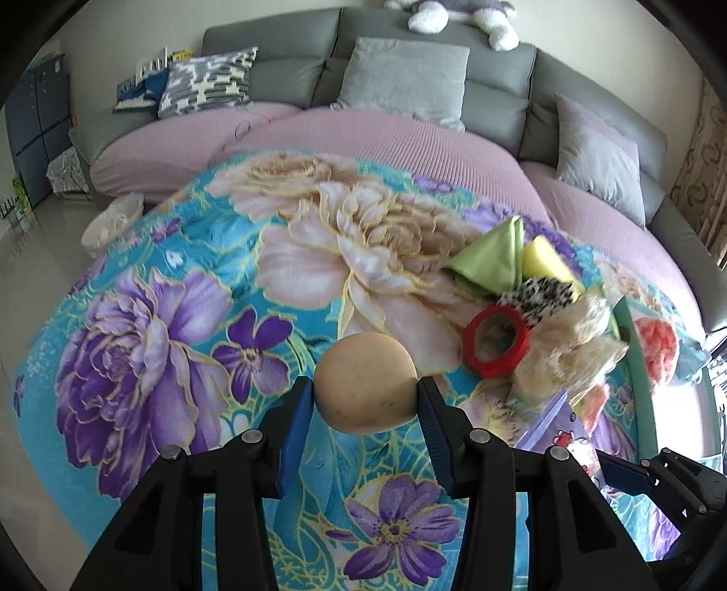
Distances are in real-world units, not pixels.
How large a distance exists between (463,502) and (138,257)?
367 millimetres

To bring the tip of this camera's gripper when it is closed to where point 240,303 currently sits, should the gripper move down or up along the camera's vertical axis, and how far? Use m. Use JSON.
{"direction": "up", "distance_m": 0.043}

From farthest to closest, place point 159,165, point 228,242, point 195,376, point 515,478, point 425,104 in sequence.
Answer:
point 425,104, point 159,165, point 228,242, point 195,376, point 515,478

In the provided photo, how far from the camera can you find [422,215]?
1.064 feet

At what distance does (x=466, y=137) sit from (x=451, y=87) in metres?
0.212

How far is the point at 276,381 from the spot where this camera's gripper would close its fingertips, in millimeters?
77

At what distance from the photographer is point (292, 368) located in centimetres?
18.6

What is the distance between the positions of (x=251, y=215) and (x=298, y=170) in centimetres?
13.7

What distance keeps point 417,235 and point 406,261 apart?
1.99 inches

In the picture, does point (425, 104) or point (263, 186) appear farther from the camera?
point (425, 104)

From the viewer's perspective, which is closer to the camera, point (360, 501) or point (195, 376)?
point (360, 501)

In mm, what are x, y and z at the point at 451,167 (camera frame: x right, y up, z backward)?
(169, 274, -458)

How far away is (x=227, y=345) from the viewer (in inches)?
7.51

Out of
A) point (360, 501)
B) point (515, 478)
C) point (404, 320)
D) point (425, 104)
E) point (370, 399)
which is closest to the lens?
point (515, 478)

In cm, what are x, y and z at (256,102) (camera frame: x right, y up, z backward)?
(-41.3, 81.9, -79.9)

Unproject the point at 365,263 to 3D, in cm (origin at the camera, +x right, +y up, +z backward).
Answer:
(0.3, 4.6, -25.6)

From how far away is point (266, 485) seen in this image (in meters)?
0.064

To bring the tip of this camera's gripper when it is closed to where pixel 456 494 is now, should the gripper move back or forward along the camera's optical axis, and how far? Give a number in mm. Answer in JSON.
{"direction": "back", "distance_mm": 66}

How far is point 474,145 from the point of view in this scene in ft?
1.927

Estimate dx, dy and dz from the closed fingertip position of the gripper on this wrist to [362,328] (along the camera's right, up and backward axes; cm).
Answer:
(0.0, 2.3, -8.8)

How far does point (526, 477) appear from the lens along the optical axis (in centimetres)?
6.1

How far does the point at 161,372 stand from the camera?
166 millimetres

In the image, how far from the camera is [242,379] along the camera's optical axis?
0.582 feet

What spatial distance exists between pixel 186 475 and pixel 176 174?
777mm

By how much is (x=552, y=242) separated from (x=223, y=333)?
0.437 m

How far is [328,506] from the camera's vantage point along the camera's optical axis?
134mm
